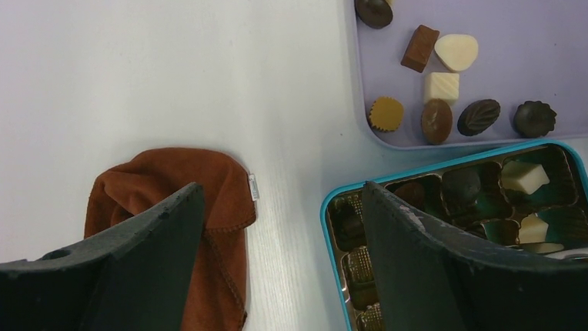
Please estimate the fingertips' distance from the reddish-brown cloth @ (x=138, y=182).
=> 191 millimeters
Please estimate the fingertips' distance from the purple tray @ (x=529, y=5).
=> 294 millimeters
